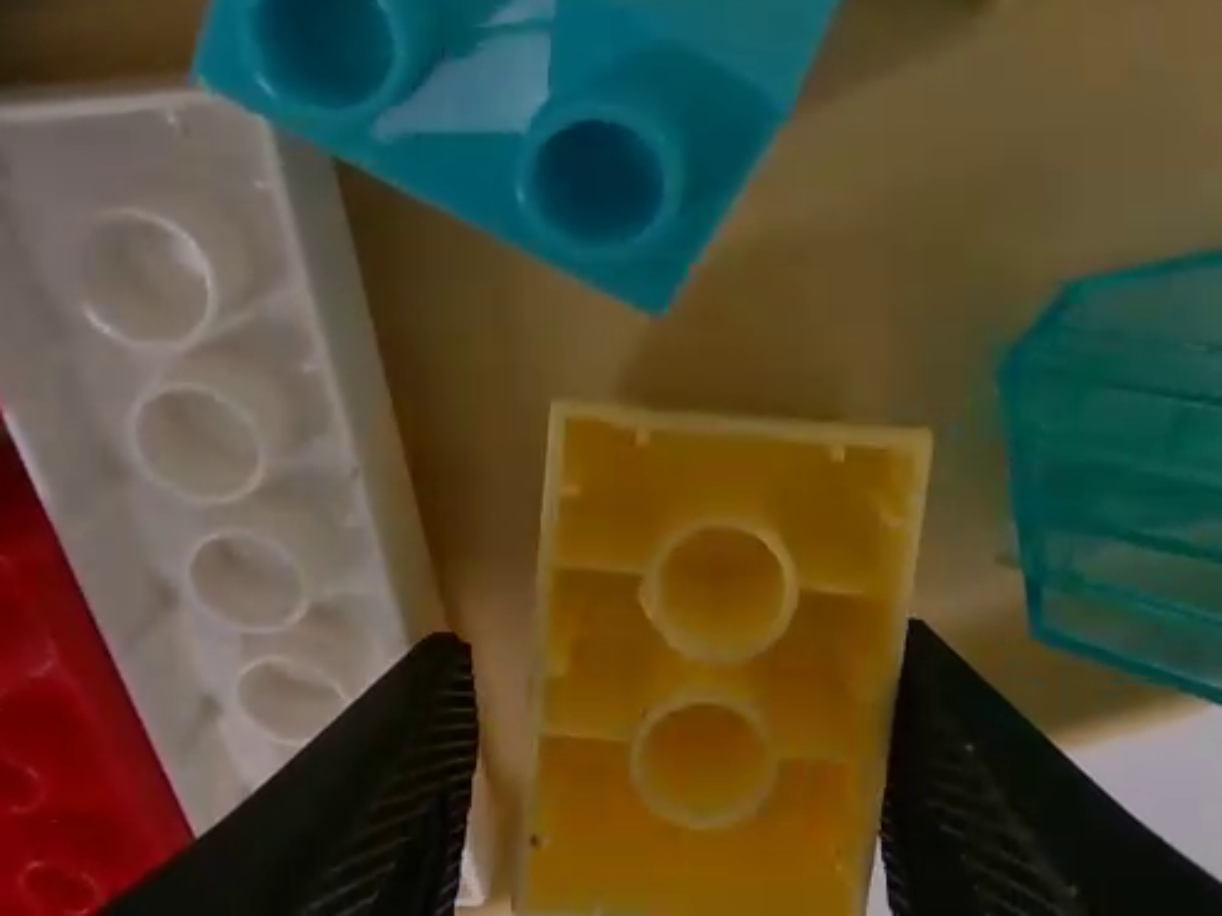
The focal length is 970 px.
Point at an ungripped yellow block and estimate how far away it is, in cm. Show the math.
Location: (709, 682)
Edges: (540, 656), (894, 686)
Span in the image = sqrt((894 - 540)**2 + (686 - 656)**2) = 355 px
True span ~ 3.0 cm
Depth = focal length * true span / span in the image = 970 * 3.0 / 355 = 8.2 cm
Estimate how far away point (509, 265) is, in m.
0.091
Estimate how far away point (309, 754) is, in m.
0.067
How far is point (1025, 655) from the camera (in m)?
0.108
